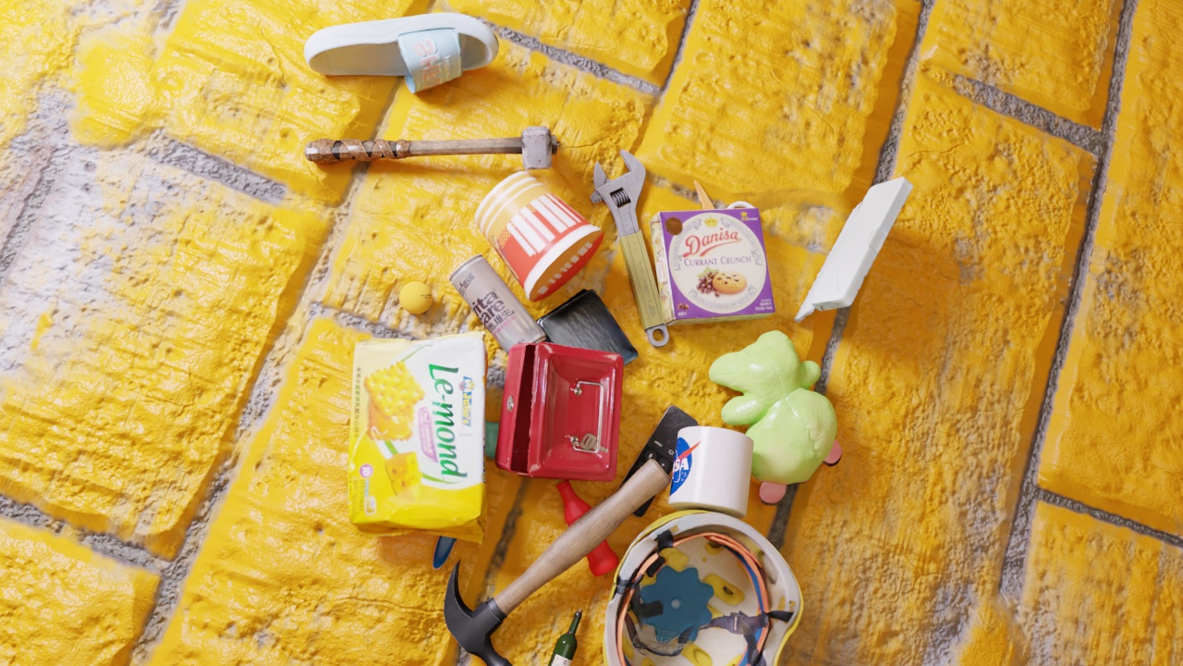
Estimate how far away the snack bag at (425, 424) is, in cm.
99.2
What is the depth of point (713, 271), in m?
1.091
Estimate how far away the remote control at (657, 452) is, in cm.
107.5
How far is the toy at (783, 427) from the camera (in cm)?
107.2
